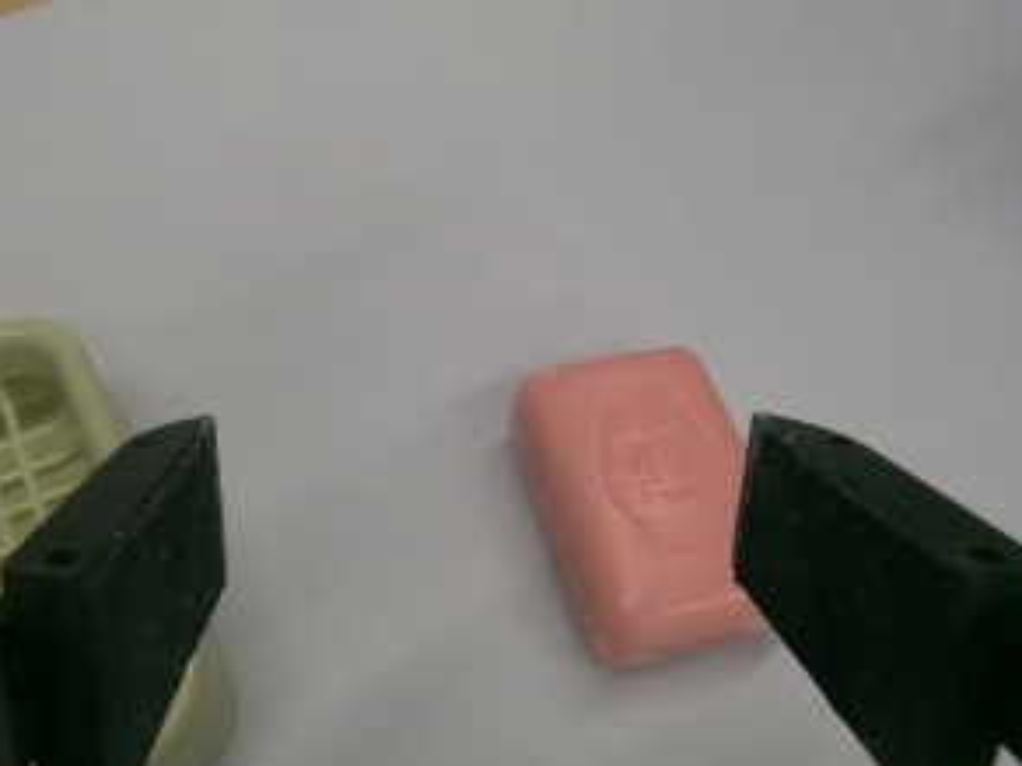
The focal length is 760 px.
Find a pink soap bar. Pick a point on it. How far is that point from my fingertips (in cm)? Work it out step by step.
Where the fingertips would meet: at (467, 470), depth ≈ 11.4 cm
Pink soap bar: at (621, 424), depth ≈ 18.8 cm
Ahead = object depth - fingertip depth = 18.8 - 11.4 = 7.4 cm
Right of the fingertips ≈ 4.4 cm
Down from the fingertips ≈ -0.6 cm
Total distance = √(ahead² + right² + down²) = √(7.4² + 4.4² + (-0.6)²) = 8.6 cm
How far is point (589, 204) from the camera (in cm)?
27.3
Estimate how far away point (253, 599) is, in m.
0.19
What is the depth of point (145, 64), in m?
0.31
